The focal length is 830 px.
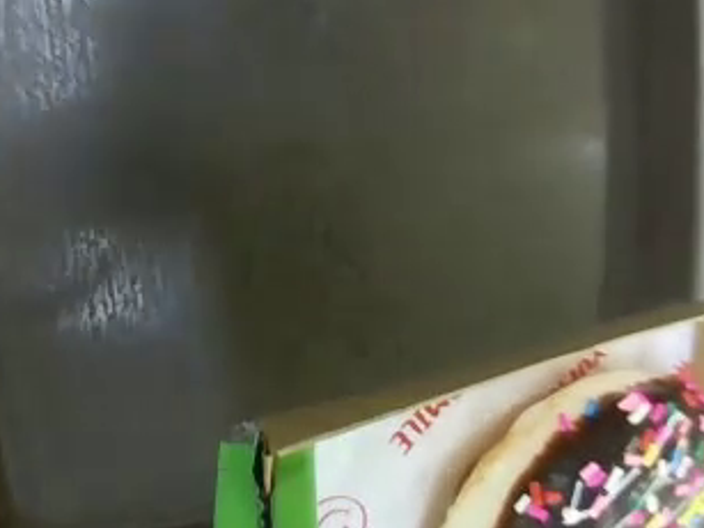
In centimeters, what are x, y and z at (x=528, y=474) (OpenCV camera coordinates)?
(3.7, 4.2, 16.4)

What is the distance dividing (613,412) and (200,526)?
199mm

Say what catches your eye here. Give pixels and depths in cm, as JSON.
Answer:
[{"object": "sprinkled donut", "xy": [615, 487], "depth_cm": 17.1}]

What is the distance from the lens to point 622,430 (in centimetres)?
17.2

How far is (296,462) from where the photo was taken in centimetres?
13.4

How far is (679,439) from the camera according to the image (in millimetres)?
178

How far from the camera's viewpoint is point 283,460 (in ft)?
0.436

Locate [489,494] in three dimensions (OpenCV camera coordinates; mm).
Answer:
(28, 46, 162)

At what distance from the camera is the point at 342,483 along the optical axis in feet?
0.495

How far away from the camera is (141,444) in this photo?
0.302 metres

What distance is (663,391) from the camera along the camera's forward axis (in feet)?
0.584

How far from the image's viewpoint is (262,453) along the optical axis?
13.7 cm
